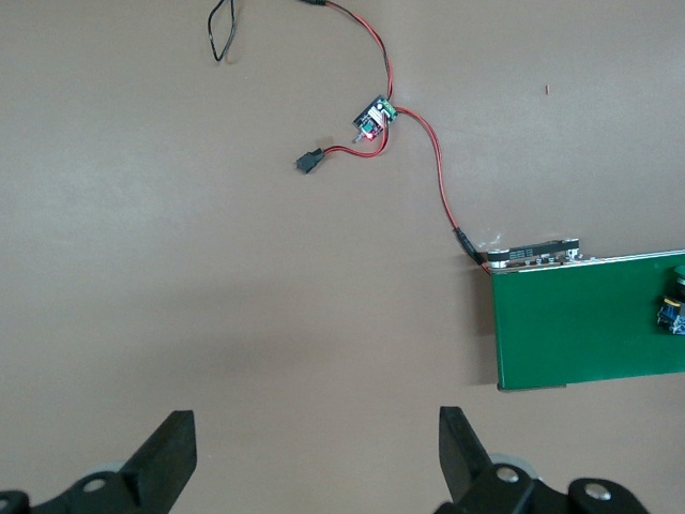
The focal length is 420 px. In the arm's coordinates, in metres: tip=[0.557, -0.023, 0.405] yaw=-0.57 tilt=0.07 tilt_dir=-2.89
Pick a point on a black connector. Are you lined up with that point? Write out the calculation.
Black connector: pixel (310, 160)
Spot straight below the gripper: (353, 264)
Gap right in the image ≈ -0.055 m
Gap up in the image ≈ 0.141 m
Image right, in the arm's axes = (cos(yaw), sin(yaw)) = (cos(-0.57), sin(-0.57)) = (0.842, -0.540)
Image up, in the arm's axes = (-sin(yaw), cos(yaw)) = (0.540, 0.842)
Move = gap right · image right + gap up · image up = -0.055 · (0.842, -0.540) + 0.141 · (0.540, 0.842) = (0.030, 0.148) m
New position = tip + move = (0.557, -0.023) + (0.030, 0.148) = (0.587, 0.125) m
Length of the move = √(0.030² + 0.148²) = 0.151 m
Lined up (within 0.02 m)? 0.151 ≥ 0.02, so no
